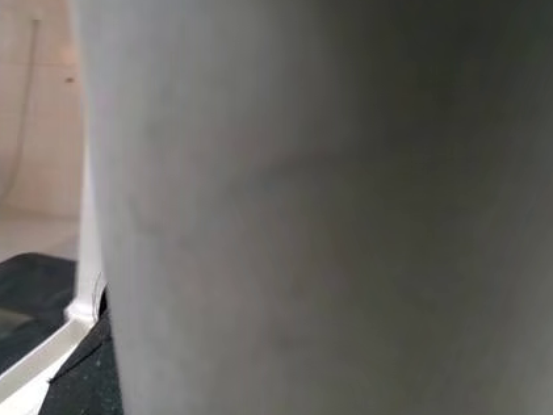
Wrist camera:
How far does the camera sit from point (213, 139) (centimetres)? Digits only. 4.7
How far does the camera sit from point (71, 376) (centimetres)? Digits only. 7.0
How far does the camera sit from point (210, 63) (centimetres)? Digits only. 4.5
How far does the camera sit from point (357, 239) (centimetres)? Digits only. 4.8
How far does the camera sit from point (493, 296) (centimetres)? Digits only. 5.1
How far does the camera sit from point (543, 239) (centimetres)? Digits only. 5.0
